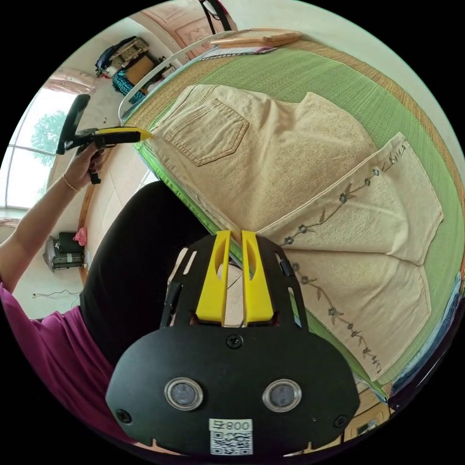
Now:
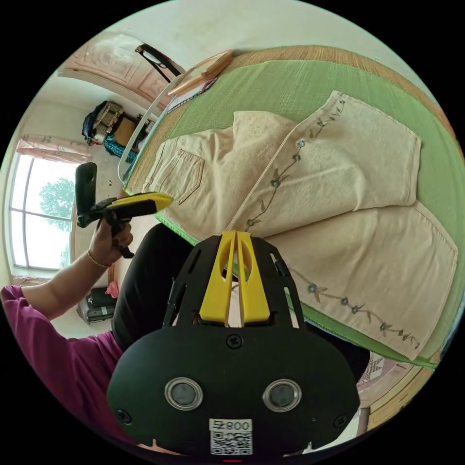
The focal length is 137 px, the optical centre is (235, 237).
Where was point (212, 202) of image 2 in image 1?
[250, 181]
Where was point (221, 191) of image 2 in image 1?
[268, 172]
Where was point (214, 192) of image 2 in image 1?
[255, 168]
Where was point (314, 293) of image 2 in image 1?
[332, 316]
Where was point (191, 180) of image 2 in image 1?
[224, 140]
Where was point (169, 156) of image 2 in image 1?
[197, 102]
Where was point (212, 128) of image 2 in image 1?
[264, 92]
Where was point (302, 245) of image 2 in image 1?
[340, 271]
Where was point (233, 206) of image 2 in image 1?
[282, 199]
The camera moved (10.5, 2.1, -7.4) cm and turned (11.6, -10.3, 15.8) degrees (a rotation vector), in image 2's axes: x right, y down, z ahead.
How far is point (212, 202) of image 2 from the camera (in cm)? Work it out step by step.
In image 1: (250, 181)
Lens distortion: small
With the camera's turn undone = (250, 181) rotated by (-11.6, 10.3, -15.8) degrees = (262, 205)
Shift in x = 262 − 212 = 50 px
Pixels from centre = 262 − 235 = 27 px
Depth = (focal length × move right − pixels from centre × move ahead) / shift = (137 × 10.5 − 27 × (-7.4)) / 50 = (1438.5 − (-199.8)) / 50 = 1638.3 / 50 = 32.8 cm
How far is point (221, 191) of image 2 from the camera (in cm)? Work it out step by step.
In image 1: (268, 172)
Lens distortion: too large to triangulate
Depth by eye ≈ 30.8 cm
